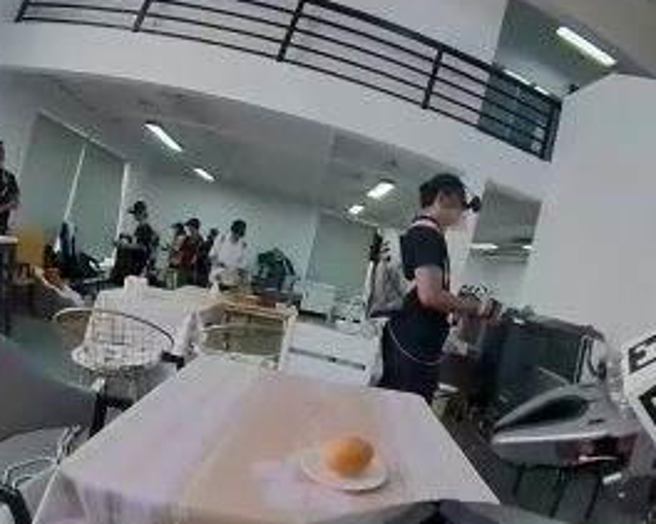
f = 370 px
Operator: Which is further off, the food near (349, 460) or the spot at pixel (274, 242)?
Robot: The spot at pixel (274, 242) is the farther one.
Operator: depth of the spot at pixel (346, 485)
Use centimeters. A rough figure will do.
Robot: Estimated at 56 cm.
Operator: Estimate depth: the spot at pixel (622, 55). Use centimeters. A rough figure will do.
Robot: Around 405 cm.
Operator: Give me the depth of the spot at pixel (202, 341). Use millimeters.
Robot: 2224 mm or so.
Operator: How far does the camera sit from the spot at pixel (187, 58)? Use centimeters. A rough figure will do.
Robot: Around 352 cm.
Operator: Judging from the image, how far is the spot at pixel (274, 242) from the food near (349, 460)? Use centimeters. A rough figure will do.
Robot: I'd say 729 cm.
